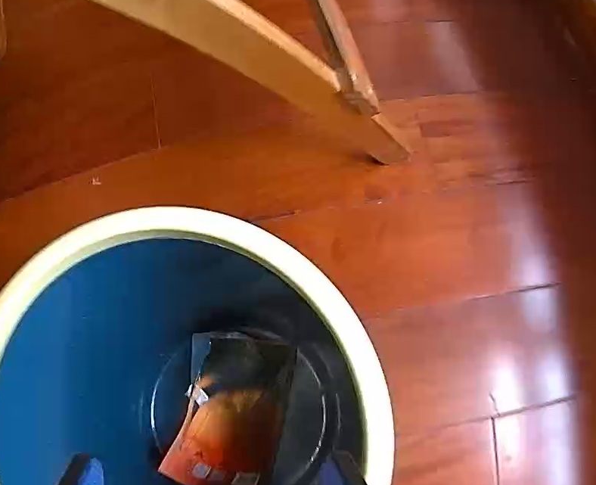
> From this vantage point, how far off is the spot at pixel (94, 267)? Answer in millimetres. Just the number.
250
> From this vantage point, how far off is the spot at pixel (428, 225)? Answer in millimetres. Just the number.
473
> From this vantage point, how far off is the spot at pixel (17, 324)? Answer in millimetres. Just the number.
227
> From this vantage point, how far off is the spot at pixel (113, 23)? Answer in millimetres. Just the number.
580
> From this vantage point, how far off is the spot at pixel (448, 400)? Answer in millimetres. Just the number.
424
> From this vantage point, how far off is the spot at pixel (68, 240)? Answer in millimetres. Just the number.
221
